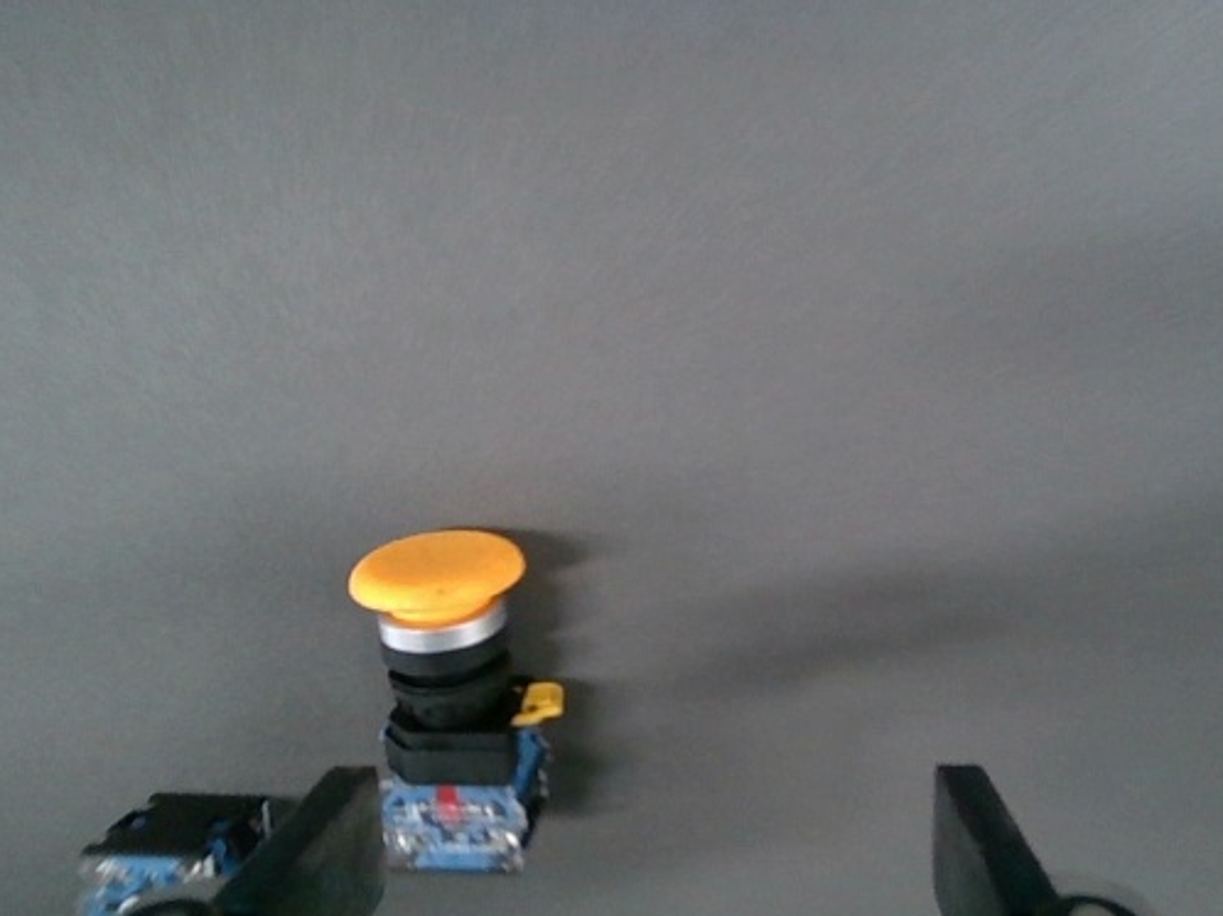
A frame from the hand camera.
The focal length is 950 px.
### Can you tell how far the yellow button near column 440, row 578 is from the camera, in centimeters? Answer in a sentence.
The yellow button near column 440, row 578 is at a depth of 21.2 centimeters.

